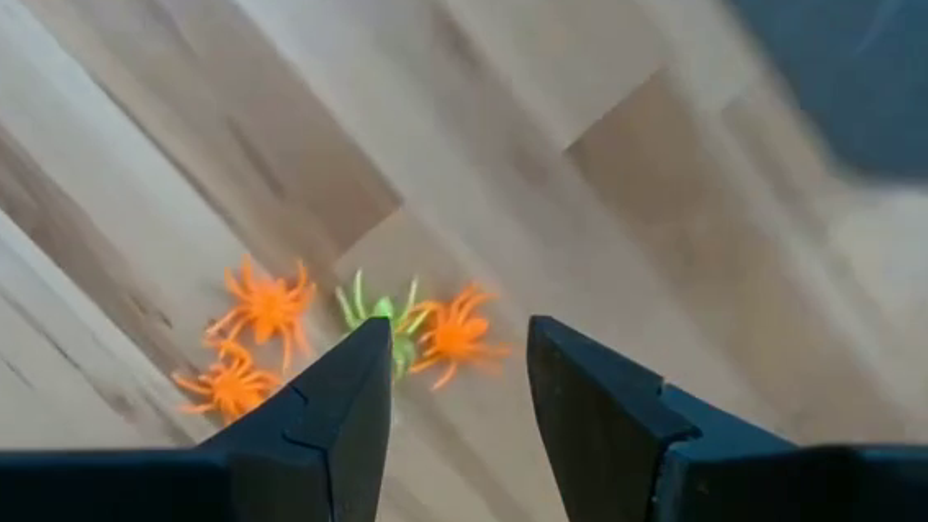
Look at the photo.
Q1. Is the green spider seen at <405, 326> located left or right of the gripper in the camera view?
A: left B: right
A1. A: left

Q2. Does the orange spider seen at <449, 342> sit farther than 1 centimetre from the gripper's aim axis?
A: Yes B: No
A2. A: Yes

